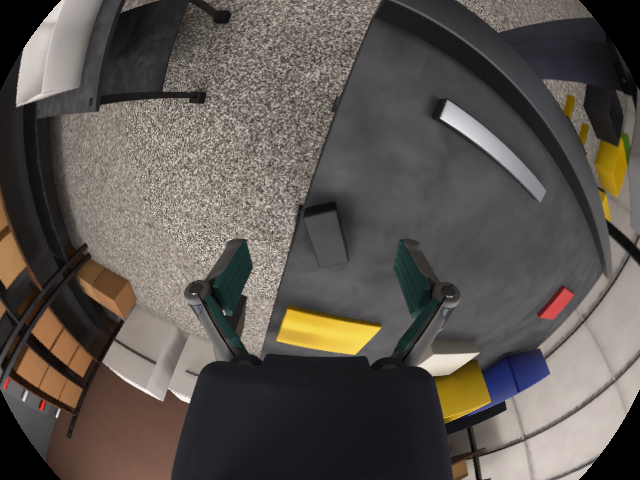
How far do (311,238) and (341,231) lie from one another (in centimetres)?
2.3

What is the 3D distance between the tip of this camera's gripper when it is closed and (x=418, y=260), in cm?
6.0

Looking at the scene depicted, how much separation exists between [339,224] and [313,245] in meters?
0.027

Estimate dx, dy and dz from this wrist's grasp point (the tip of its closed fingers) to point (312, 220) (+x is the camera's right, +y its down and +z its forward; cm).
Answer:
(-0.7, -2.3, 1.7)

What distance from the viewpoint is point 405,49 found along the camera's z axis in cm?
9.6

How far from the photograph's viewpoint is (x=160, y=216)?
1142 mm

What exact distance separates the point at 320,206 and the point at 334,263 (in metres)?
0.048

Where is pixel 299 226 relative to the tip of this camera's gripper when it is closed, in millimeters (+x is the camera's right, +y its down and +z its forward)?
(-19, -20, 41)

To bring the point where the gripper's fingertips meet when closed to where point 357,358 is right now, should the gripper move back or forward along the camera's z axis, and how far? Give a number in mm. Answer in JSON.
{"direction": "back", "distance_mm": 80}

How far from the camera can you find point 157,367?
1423mm

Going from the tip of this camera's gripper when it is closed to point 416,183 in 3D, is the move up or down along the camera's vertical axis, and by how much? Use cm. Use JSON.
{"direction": "up", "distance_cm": 5.4}

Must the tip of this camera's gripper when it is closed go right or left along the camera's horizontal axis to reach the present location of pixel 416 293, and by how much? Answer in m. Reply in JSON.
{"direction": "right", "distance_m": 0.047}

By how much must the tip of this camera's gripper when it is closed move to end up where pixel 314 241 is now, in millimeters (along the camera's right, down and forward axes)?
(-6, -8, 27)

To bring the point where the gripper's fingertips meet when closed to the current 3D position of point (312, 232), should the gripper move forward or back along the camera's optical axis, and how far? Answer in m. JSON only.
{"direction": "forward", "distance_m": 0.023}

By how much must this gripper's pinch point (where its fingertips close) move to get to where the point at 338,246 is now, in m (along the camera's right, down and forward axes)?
(0.013, -0.004, 0.029)

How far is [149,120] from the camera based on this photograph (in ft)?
2.622

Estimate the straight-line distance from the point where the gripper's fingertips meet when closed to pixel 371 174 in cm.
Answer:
7.0

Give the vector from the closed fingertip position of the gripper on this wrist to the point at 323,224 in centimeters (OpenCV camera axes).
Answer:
(0.1, -2.0, 1.9)

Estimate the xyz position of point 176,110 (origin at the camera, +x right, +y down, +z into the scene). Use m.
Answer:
(-0.753, -0.680, 0.793)

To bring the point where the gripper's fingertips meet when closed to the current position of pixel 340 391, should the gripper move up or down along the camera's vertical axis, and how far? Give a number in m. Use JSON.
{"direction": "down", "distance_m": 0.029}
